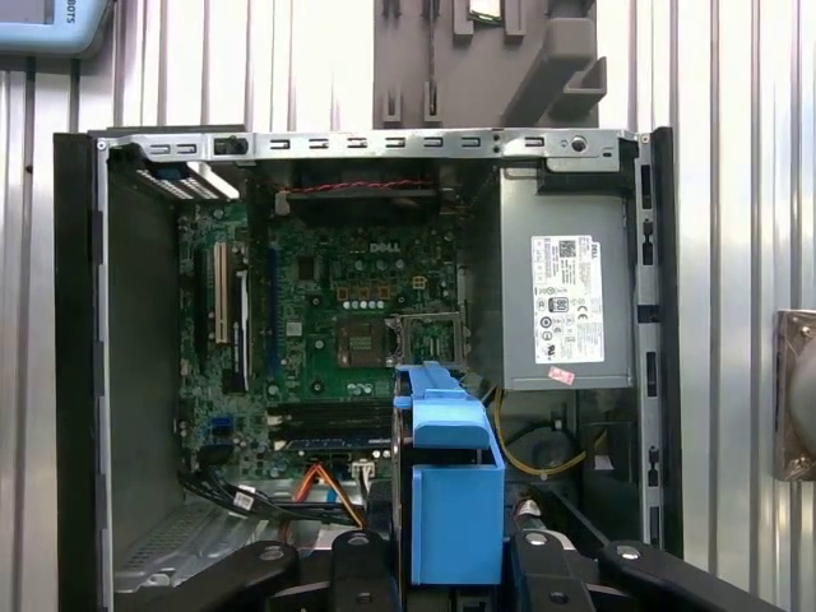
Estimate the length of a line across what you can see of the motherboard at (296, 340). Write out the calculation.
True size ≈ 24.4 cm
Opposite edges: (181, 340), (463, 340)
Apparent size = 463 − 181 = 282 px
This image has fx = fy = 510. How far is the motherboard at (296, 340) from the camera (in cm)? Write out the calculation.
Distance = focal length × true size ÷ apparent size = 510 × 24.4 ÷ 282 = 44.1 cm
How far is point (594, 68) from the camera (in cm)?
44.7
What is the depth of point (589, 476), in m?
0.413
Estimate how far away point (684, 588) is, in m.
0.095
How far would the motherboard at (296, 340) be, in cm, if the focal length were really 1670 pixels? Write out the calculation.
Distance = focal length × true size ÷ apparent size = 1670 × 24.4 ÷ 282 = 144.5 cm
